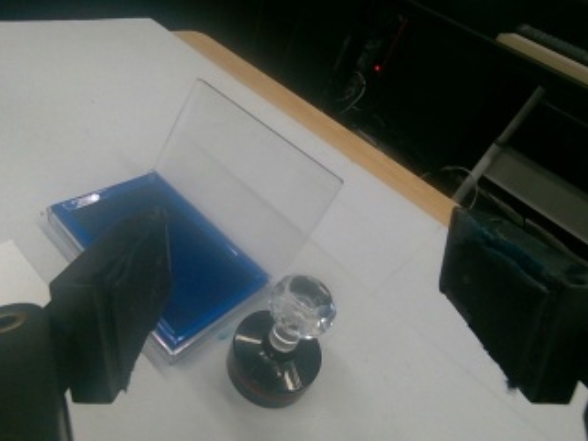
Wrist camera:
1. Depth check: is the spot at column 561, row 127 in front of the spot at column 570, row 68 from the camera's point of view? Return JSON.
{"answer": false}
2. what's the real distance the spot at column 285, row 265 to the spot at column 570, row 68
Report lengths in m. Return JSON.
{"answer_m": 1.137}
3. Which is nearer to the camera, would you say: the spot at column 158, row 348 or the spot at column 0, row 197? Return JSON.
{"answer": "spot at column 158, row 348"}
4. What's the camera depth reading for the spot at column 469, row 96? Report lengths in m. Return JSON.
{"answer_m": 1.669}
5. Give me the depth of the spot at column 285, row 265. Report lengths in m. Return JSON.
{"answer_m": 0.282}
6. How far is the spot at column 247, row 203 from me, looking through this camera? Report lengths in m. Return JSON.
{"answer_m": 0.290}
